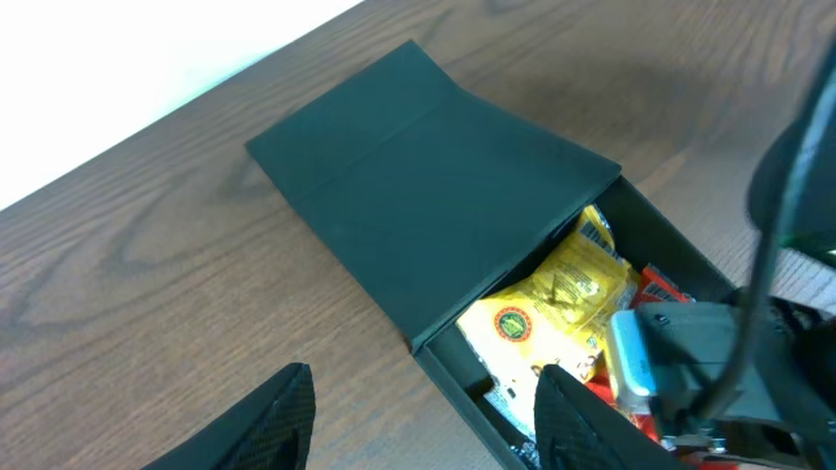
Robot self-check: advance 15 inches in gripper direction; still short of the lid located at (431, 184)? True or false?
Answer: False.
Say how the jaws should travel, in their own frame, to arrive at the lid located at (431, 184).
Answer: 0.3 inches to the right, 1.7 inches down, 10.2 inches forward.
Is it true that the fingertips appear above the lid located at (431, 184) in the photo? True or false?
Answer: False.
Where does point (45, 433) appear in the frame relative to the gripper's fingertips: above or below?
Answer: Below.
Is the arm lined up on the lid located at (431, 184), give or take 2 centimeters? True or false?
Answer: False.
